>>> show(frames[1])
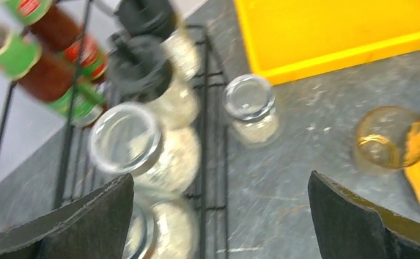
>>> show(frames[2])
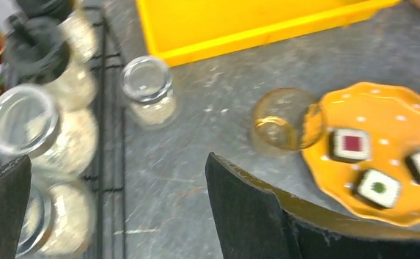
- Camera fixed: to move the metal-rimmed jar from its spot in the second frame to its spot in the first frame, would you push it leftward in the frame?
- no
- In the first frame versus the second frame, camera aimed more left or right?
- left
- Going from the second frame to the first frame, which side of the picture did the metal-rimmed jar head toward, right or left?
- right
